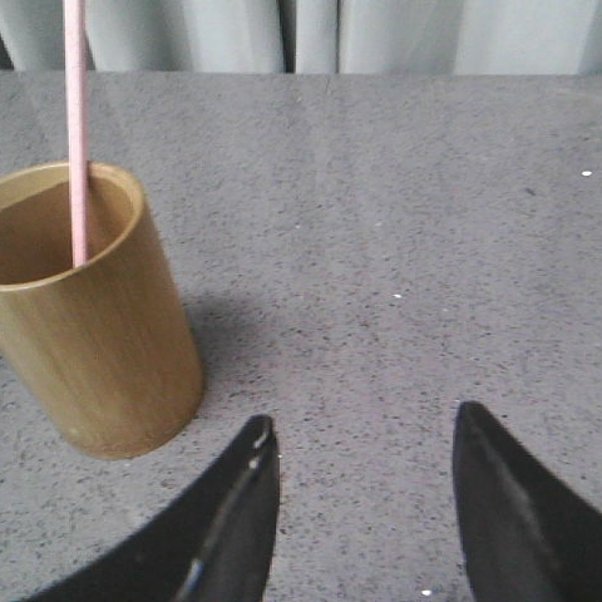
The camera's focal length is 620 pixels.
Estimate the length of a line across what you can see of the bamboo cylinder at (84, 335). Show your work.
Real span ~ 14.4 cm
Opposite edges: (29, 168), (124, 455)
Apparent span = sqrt((124 - 29)**2 + (455 - 168)**2) = 302 px
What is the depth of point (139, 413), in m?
0.29
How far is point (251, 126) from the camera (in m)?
0.54
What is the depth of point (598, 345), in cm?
36.9
